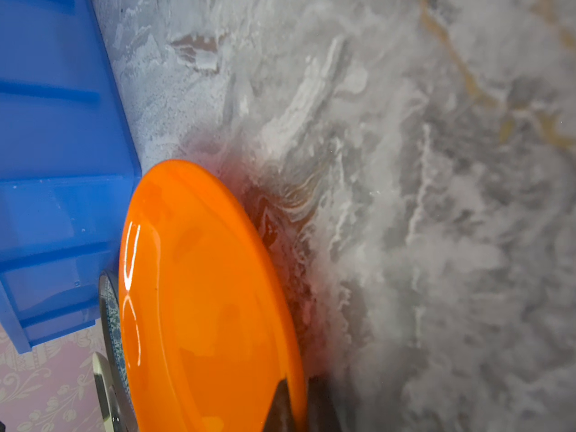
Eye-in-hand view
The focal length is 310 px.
Q: How far away from the viewer does the surface at (41,133) sit? Answer in a sentence.
A: Seen from the camera, the surface at (41,133) lies at a depth of 18.9cm.
Q: Estimate the distance between the camera and the surface at (251,79). Answer in a sentence.
A: The distance between the lens and the surface at (251,79) is 10.5cm.
Q: Depth reading at the surface at (115,418)? Answer in a sentence.
A: Seen from the camera, the surface at (115,418) lies at a depth of 39.8cm.
Q: Which one is more distant from the lens: the surface at (299,9) or the surface at (143,141)? Answer in a sentence.
A: Given the surface at (299,9) and the surface at (143,141), the farther one from the lens is the surface at (143,141).
Q: Can you tell how far the surface at (295,128) is from the camera? Answer in a sentence.
A: The surface at (295,128) has a depth from the camera of 9.1cm.
Q: depth from camera for the surface at (433,227)
Answer in a sentence.
A: The surface at (433,227) appears at a camera distance of 6.2cm.
Q: Tell me the distance between the surface at (143,141) and the surface at (433,227). Answer in a sentence.
A: Measured point to point, the surface at (143,141) and the surface at (433,227) are 19.4cm apart.
